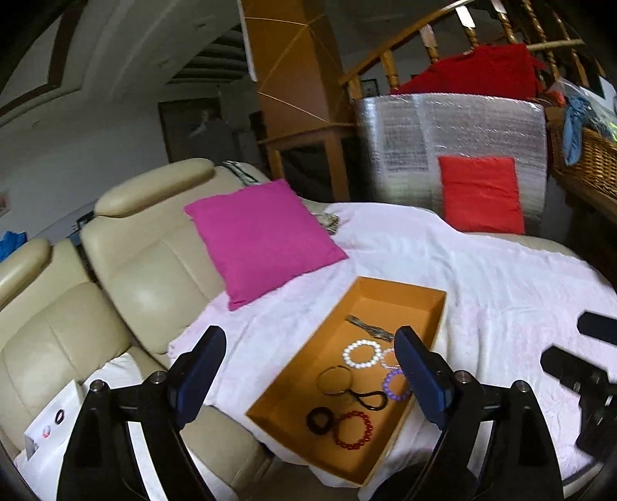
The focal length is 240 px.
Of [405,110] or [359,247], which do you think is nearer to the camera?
[359,247]

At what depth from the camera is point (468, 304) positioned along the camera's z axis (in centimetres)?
42.2

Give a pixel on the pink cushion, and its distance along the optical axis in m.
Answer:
(262, 241), 0.663 m

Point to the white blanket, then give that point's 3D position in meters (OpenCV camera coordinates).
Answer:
(501, 278), at (0.501, 0.035, 0.459)

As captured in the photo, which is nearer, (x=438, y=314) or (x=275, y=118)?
(x=438, y=314)

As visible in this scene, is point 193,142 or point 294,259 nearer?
point 294,259

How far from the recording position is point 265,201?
2.405ft

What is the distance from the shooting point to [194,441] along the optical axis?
0.976ft

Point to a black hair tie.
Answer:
(319,420)

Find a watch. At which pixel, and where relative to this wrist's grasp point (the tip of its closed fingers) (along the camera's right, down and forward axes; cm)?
[368,328], offset (11.9, 9.0, 31.0)

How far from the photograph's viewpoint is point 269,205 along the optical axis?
0.73 metres

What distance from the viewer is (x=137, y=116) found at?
2.77 meters

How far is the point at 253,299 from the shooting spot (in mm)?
628

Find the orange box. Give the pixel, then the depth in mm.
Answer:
(393, 297), 476 mm

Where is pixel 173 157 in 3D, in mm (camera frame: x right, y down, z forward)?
(-2528, -2011, 3598)

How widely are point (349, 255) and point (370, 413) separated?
0.54m

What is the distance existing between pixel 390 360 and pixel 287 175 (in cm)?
108.8

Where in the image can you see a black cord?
(370, 399)

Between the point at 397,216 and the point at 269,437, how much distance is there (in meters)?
0.80

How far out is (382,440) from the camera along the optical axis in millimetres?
253

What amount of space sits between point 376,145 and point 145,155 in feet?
13.30

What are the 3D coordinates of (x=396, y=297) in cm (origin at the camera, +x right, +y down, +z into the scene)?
(18.7, 7.1, 47.5)

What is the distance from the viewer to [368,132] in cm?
106.2
